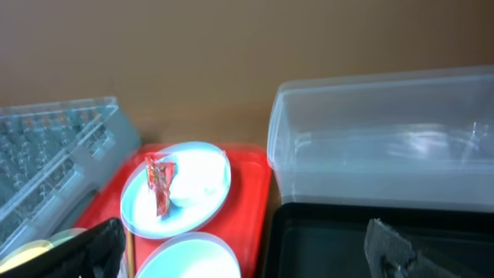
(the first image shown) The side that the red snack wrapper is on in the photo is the left.
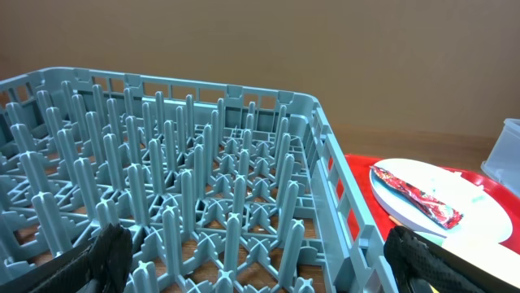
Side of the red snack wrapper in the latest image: right.
